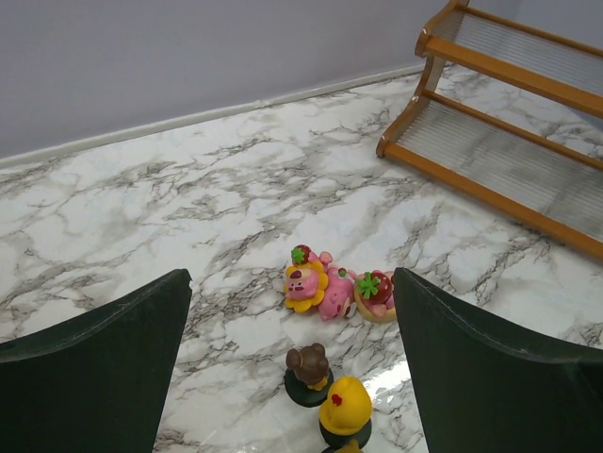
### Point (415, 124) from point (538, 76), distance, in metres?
0.207 metres.

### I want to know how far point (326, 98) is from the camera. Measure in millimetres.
627 millimetres.

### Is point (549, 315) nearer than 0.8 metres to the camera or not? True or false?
True.

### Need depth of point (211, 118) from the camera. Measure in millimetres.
577 millimetres.

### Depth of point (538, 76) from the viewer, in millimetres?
401 millimetres.

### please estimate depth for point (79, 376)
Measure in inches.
3.0 inches.

